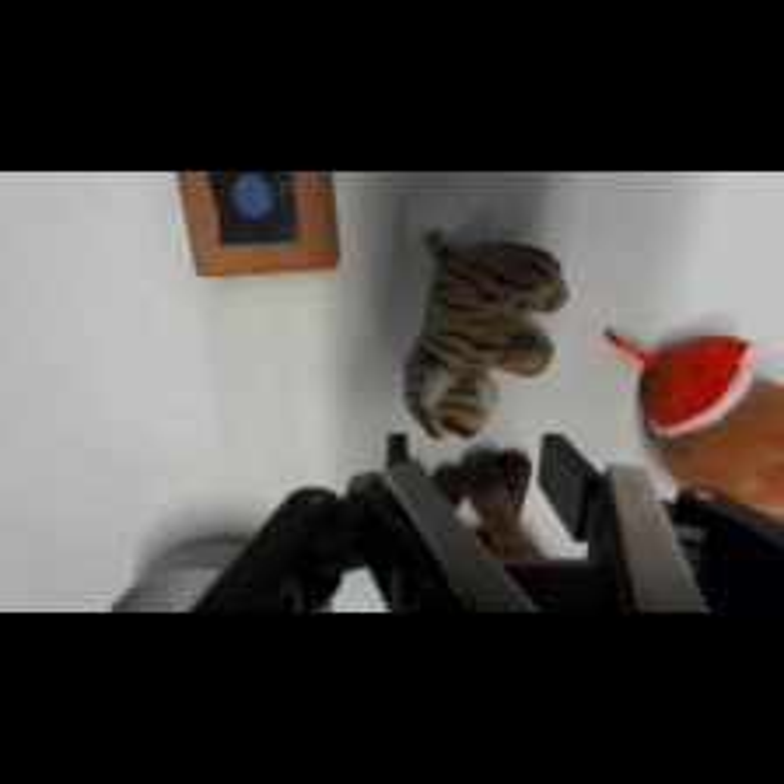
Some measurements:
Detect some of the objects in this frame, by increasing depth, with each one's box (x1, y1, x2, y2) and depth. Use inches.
1. striped tiger plush toy: [406, 234, 567, 438], 10.2 in
2. brown toy with santa hat: [609, 332, 784, 518], 11.0 in

